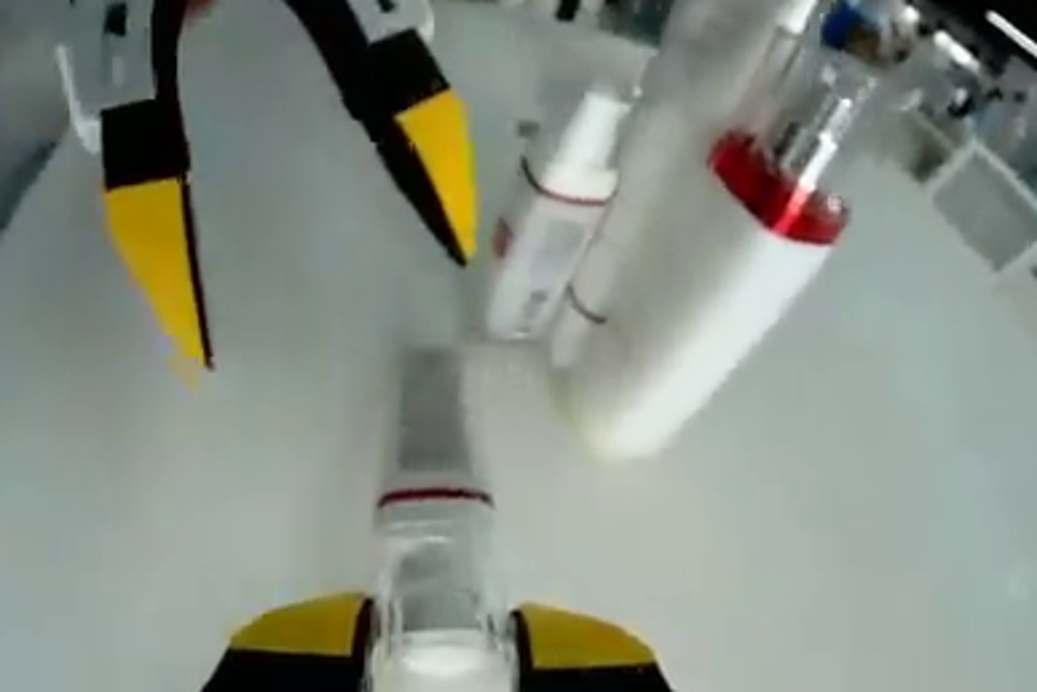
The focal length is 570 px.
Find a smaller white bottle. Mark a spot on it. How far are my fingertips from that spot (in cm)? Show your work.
Where the fingertips would meet: pixel (496, 574), depth ≈ 12.8 cm
Smaller white bottle: pixel (569, 178), depth ≈ 17.6 cm
Ahead = object depth - fingertip depth = 17.6 - 12.8 = 4.8 cm
Right of the fingertips ≈ 2.8 cm
Down from the fingertips ≈ -10.8 cm
Distance = sqrt(ahead^2 + right^2 + down^2) = sqrt(4.8^2 + 2.8^2 + (-10.8)^2) = 12.1 cm
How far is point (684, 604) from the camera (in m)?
0.183
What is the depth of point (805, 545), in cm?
21.0
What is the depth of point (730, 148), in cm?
14.0
